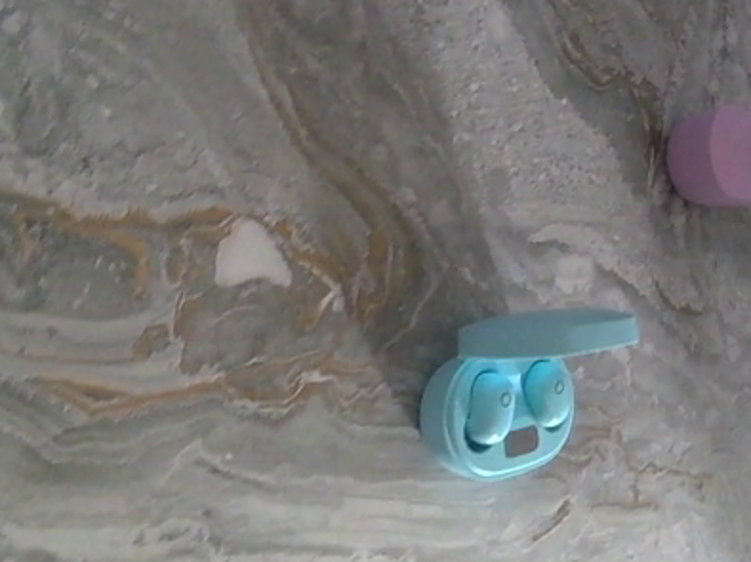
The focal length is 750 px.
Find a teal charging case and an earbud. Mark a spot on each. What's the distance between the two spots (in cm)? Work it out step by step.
Teal charging case: at (498, 410), depth ≈ 22.4 cm
Earbud: at (548, 381), depth ≈ 24.0 cm
Difference in the image plane ≈ 1.9 cm
Depth difference = 24.0 - 22.4 = 1.6 cm
Total distance = sqrt(difference in the image plane^2 + depth difference^2) = sqrt(1.9^2 + 1.6^2) = 2.5 cm
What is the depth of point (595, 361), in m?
0.294
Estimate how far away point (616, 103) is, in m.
0.303
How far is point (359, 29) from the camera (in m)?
0.219
